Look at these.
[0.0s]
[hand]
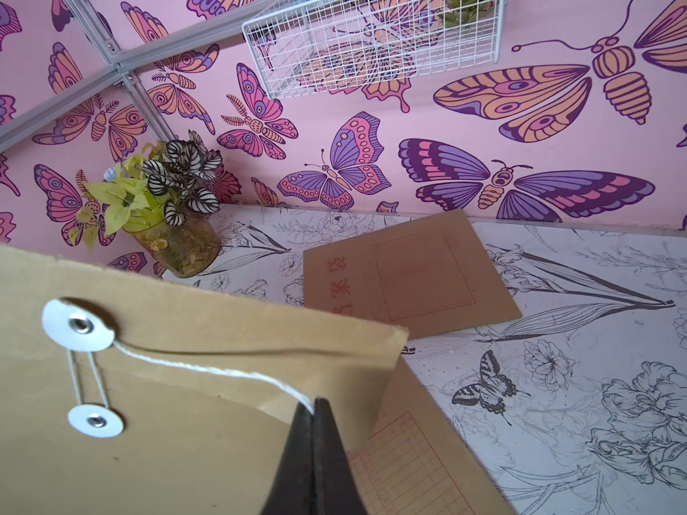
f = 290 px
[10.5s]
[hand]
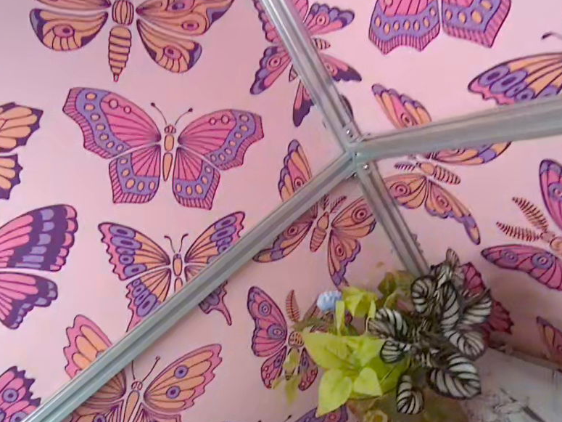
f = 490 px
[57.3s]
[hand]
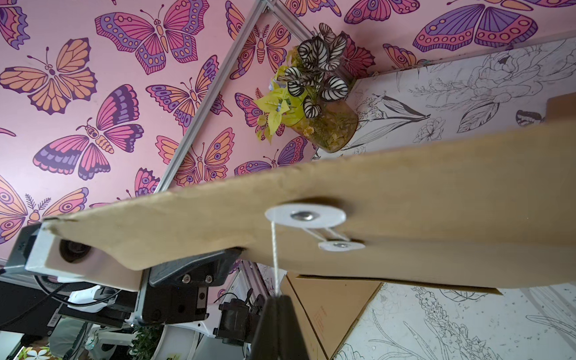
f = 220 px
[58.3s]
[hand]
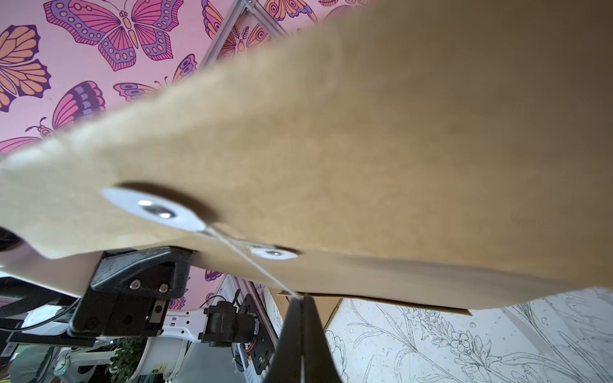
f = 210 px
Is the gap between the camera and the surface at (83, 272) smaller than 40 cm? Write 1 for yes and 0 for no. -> 1
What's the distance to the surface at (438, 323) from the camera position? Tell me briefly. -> Around 31.1 cm.
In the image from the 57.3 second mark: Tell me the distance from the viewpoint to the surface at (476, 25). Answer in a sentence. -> That's 45.1 cm.
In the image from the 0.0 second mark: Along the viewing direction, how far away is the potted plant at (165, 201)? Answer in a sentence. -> Its depth is about 52.0 cm.
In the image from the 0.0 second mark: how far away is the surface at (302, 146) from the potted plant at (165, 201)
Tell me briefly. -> Straight line: 30.8 cm.
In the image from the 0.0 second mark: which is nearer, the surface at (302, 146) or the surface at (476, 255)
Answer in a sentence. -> The closer one is the surface at (476, 255).
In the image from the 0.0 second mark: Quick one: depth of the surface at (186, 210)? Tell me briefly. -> Close to 56.1 cm.
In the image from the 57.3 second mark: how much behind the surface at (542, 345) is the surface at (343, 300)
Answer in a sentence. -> My estimate is 20.1 cm.
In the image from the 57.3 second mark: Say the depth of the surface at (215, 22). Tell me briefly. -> About 66.4 cm.
